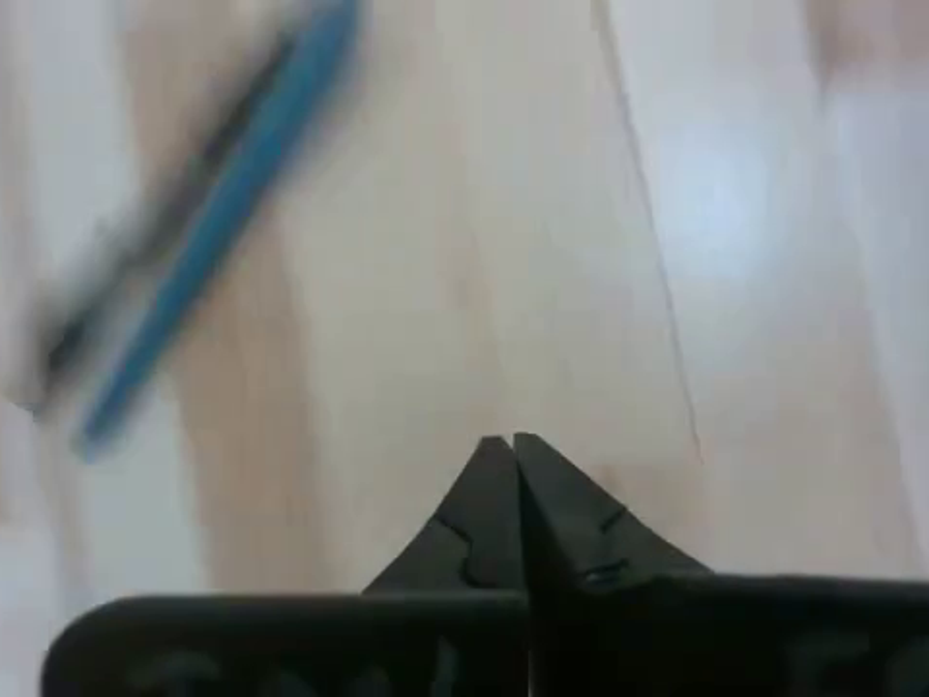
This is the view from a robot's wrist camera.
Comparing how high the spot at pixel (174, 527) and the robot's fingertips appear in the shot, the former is lower.
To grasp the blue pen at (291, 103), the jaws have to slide left.
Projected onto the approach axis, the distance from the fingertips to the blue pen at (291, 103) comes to 3 in.
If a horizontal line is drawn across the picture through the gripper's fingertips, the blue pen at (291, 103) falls above it.
